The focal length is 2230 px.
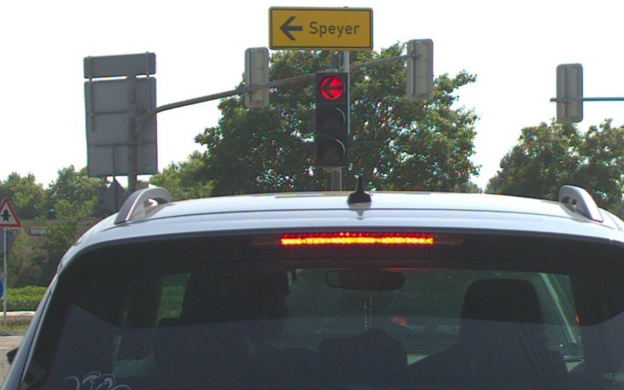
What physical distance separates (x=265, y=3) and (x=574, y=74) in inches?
1001

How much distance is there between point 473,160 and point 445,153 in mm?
1268

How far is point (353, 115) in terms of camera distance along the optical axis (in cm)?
6738

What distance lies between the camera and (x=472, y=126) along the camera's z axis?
7037 centimetres

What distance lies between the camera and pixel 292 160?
68.8 m

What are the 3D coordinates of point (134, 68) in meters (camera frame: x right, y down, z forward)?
(-4.16, -2.94, 52.84)

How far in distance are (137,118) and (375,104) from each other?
15912 mm

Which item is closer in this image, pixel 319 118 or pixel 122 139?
pixel 122 139

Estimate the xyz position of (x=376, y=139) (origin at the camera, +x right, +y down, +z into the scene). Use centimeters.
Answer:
(194, -164, 6678)

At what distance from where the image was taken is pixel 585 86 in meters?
51.0

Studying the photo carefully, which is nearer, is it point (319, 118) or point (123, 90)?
point (123, 90)

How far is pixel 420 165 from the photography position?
67.8 meters

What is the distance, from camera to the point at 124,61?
53.1 meters

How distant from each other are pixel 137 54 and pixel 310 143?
1476 centimetres

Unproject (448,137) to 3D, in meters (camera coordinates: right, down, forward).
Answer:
(4.17, -1.74, 67.89)

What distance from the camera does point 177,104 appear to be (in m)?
52.4

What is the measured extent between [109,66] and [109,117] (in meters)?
1.21

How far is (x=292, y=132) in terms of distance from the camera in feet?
220

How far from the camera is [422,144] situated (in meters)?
72.3

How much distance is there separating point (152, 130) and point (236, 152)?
53.0 feet
